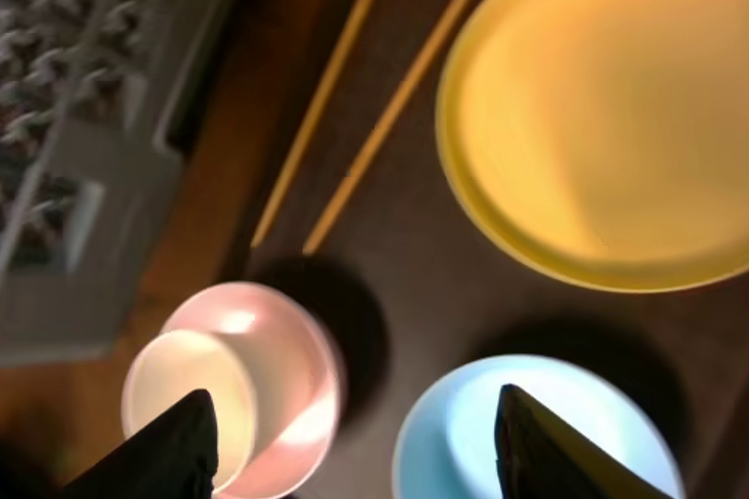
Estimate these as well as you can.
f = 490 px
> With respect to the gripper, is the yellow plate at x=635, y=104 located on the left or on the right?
right
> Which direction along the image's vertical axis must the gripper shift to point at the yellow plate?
up
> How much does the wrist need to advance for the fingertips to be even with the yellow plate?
18.8 cm
